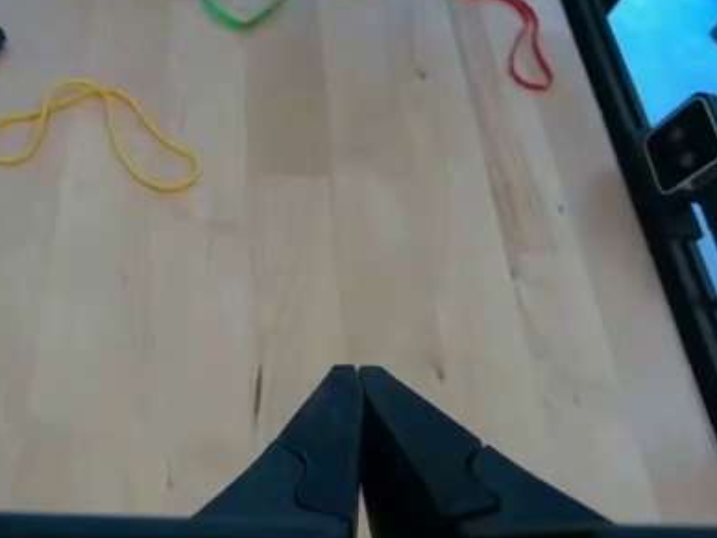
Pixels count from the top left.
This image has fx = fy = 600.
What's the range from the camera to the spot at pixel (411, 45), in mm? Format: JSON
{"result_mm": 401}

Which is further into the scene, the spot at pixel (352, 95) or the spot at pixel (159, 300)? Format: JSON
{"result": "spot at pixel (352, 95)"}

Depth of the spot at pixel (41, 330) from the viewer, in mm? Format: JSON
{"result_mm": 249}

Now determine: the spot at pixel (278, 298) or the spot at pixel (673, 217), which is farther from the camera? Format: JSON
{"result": "spot at pixel (673, 217)"}

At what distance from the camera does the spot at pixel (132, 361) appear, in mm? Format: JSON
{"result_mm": 254}

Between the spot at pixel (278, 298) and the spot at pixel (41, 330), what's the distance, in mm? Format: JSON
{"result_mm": 109}

